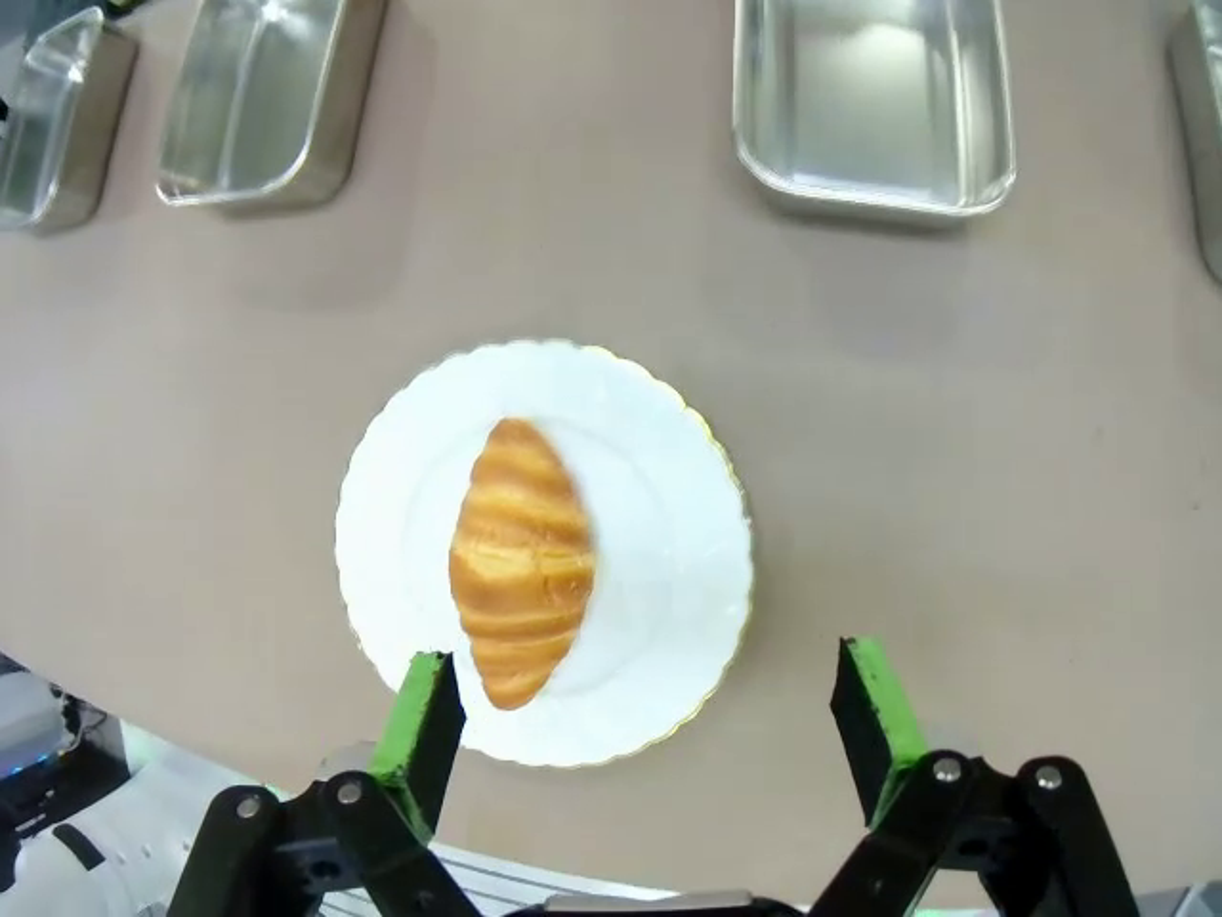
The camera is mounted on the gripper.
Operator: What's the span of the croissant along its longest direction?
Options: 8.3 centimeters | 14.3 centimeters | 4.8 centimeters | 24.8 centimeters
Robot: 14.3 centimeters
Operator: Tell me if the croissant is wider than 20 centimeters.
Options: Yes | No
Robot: No
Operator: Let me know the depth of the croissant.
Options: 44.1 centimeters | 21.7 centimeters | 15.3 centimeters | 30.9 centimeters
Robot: 30.9 centimeters
